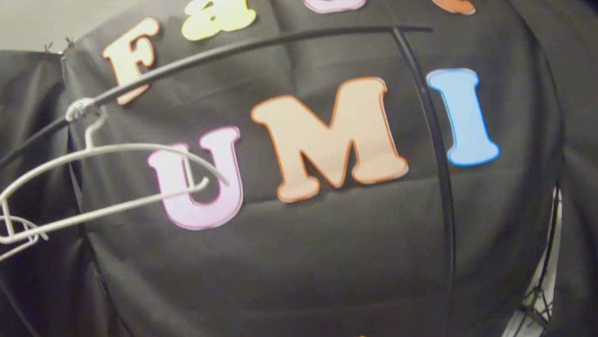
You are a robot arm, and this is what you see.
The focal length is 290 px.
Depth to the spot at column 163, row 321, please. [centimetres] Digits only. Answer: 74.1
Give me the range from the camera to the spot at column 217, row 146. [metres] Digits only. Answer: 0.766
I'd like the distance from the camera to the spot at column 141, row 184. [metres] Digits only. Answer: 0.794
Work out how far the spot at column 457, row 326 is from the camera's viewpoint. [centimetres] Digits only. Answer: 67.0
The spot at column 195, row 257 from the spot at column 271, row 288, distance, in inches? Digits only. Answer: 10.0
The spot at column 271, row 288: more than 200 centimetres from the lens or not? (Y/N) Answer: N
